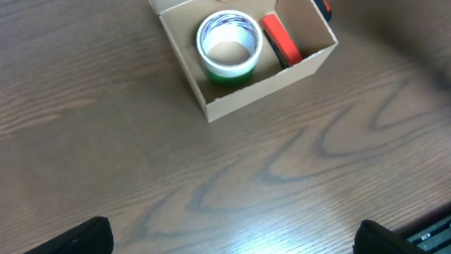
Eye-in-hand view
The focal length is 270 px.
### What's the planar correction from the current tool axis to the box seen at (x=182, y=8)? Answer in a sentence.
To face the box seen at (x=182, y=8) head-on, the hand should translate 3 inches to the left and 3 inches up.

### From where this photo was taken, how far away is the white tape roll seen at (x=228, y=25)? Answer in a sentence.
Relative to the camera, the white tape roll seen at (x=228, y=25) sits at a depth of 15 inches.

### Give me the in-plane correction for aiming the gripper at the white tape roll seen at (x=228, y=25). Answer in a sentence.
To point right at the white tape roll seen at (x=228, y=25), I need to shift 0 inches to the left and 2 inches up.

